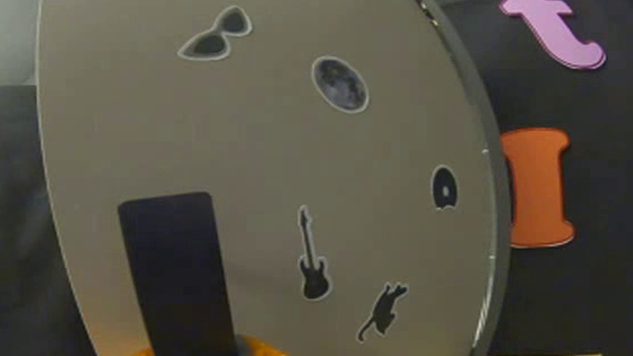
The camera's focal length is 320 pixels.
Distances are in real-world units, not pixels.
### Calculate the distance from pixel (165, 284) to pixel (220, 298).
0.019 m

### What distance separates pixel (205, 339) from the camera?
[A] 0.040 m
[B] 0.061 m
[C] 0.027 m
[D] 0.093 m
D

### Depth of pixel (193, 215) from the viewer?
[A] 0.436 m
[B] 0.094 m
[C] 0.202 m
B

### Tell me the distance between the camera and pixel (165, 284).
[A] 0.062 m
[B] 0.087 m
B

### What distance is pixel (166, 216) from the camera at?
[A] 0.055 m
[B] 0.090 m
B

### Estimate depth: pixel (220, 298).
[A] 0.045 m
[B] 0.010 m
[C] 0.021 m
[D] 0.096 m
D

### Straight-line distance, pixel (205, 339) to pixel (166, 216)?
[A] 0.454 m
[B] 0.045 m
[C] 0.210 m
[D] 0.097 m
B

